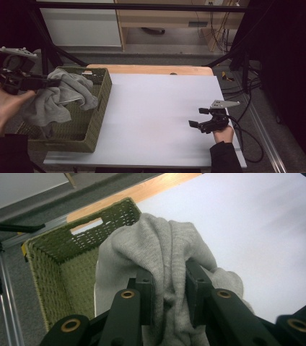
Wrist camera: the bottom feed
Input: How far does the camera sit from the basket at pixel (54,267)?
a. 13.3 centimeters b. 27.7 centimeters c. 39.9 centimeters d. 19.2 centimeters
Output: c
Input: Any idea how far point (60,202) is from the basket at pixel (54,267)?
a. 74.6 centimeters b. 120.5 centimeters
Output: b
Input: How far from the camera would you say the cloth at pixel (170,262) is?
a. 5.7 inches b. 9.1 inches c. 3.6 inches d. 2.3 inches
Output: c
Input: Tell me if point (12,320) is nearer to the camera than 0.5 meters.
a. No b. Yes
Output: a
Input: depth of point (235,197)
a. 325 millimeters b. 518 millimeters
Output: b
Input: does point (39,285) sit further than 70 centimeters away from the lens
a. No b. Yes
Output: a
